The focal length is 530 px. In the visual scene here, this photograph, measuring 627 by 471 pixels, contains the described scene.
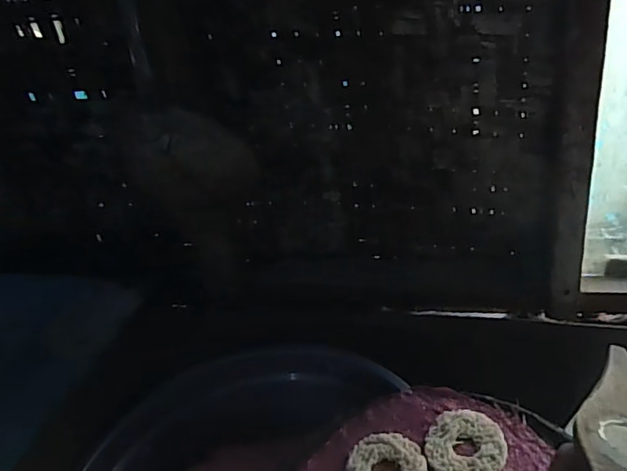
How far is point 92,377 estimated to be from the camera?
0.666m

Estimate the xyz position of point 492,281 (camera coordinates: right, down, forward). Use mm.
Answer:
(310, 79, 895)

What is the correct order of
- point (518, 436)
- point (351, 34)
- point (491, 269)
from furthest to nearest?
point (491, 269) → point (351, 34) → point (518, 436)

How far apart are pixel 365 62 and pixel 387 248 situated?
0.324 m

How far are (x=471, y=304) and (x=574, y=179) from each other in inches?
13.49

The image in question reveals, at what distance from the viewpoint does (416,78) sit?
0.748 metres

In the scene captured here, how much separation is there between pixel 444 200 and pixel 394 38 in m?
0.270

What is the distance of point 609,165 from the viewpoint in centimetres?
206.5

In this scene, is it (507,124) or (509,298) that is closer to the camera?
(507,124)

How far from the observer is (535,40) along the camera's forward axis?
674 mm

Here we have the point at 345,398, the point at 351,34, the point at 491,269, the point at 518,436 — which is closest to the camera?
the point at 518,436

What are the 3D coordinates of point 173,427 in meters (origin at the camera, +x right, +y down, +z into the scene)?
(-0.172, 0.240, 0.700)

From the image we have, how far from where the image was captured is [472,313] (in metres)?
0.943

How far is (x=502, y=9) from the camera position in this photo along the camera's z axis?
0.665 meters

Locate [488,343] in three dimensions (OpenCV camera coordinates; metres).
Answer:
(0.272, 0.166, 0.805)

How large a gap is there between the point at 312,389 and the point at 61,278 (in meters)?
0.506

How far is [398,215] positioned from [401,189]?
48mm

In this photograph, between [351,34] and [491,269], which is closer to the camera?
[351,34]

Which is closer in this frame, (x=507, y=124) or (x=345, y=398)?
(x=345, y=398)

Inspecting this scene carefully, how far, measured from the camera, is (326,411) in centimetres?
62.6

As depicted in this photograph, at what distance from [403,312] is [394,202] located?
0.703 ft

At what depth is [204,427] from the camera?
0.716m

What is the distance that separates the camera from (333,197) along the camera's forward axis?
2.951 feet
